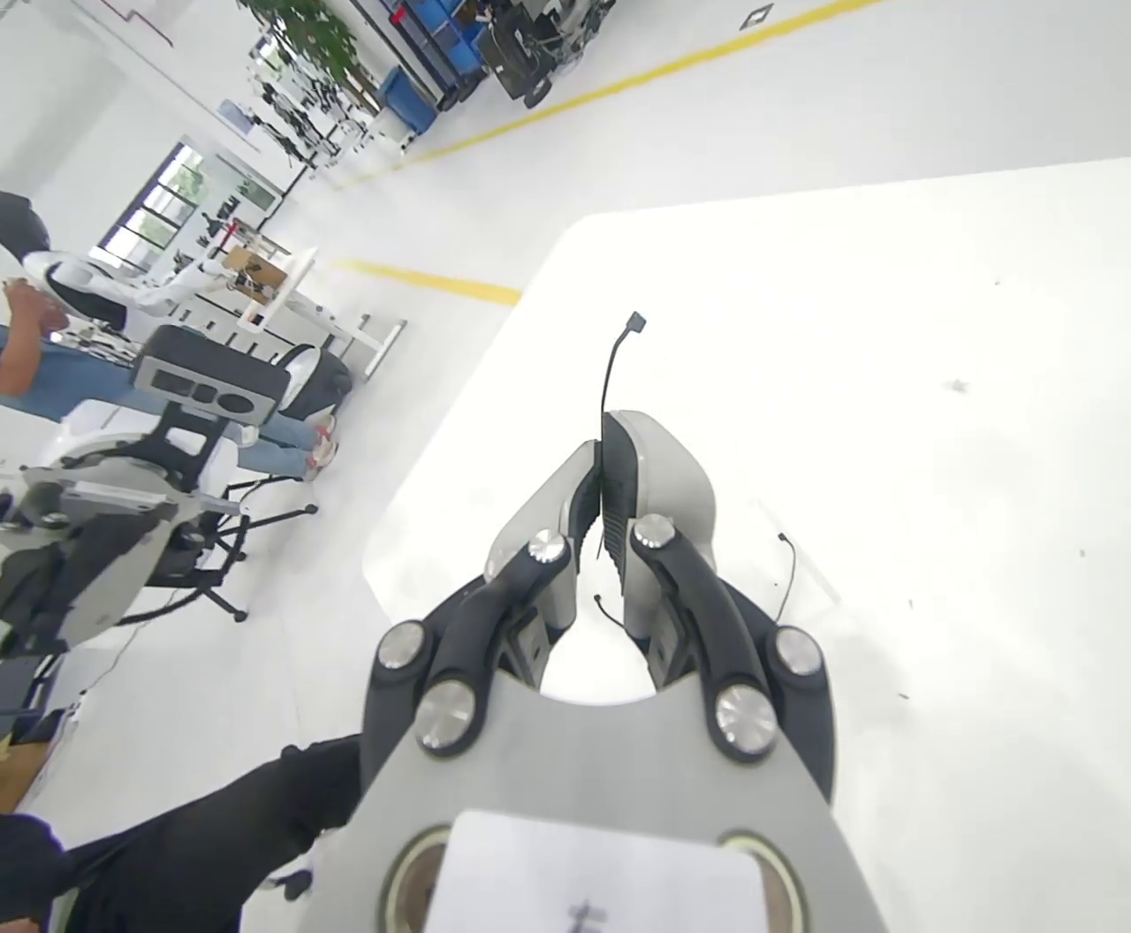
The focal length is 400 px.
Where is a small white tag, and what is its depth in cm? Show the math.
Location: (512, 873)
Opposite edges: (441, 872), (759, 872)
Span in the image = 759 − 441 = 318 px
Actual span ≈ 3.7 cm
Depth = focal length × actual span ÷ span in the image = 400 × 3.7 ÷ 318 = 4.7 cm
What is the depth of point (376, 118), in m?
4.645
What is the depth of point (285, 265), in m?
2.427
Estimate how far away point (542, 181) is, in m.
2.396
